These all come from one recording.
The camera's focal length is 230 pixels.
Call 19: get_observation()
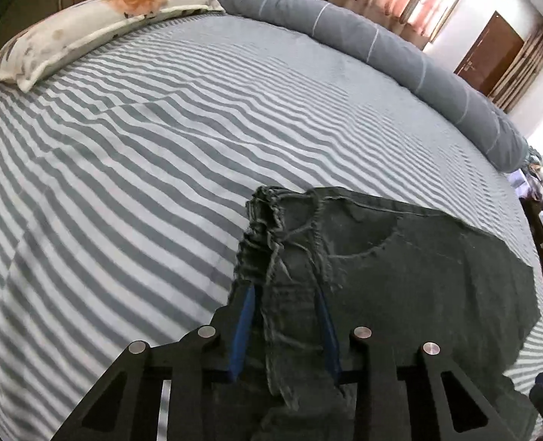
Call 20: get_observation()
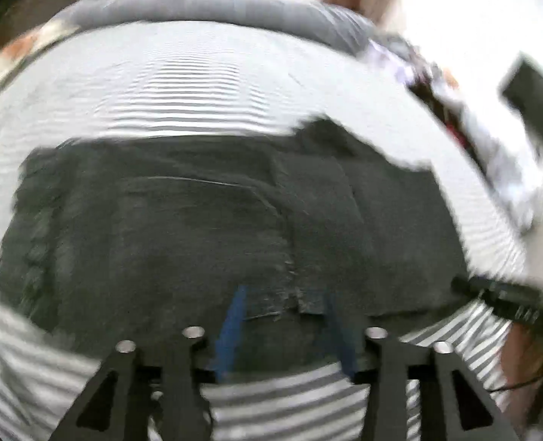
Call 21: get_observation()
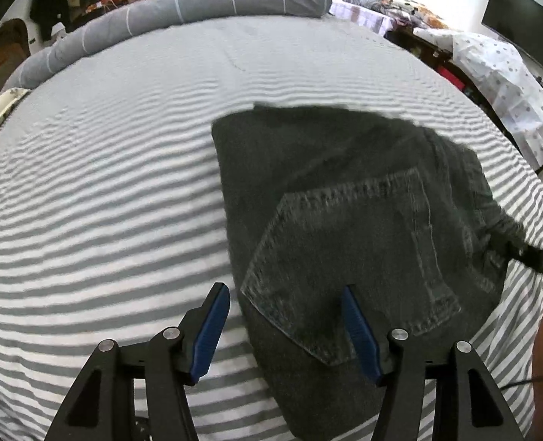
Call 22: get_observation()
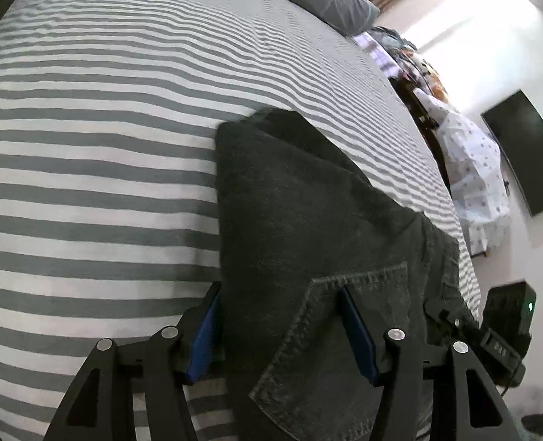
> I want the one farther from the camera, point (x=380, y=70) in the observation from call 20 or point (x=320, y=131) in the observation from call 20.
point (x=380, y=70) in the observation from call 20
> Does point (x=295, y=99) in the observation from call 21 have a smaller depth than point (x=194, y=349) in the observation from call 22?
no
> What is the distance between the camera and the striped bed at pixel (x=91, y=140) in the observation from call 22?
0.091 m
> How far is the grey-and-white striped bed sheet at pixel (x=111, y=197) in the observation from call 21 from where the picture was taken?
0.171 m
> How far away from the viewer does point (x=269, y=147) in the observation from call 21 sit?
0.158 m
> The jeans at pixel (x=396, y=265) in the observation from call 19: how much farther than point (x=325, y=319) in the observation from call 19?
0.087 m
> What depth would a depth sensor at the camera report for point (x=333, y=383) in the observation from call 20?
0.134 m
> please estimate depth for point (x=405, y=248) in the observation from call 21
0.132 m
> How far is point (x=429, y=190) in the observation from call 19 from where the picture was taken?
0.274 m
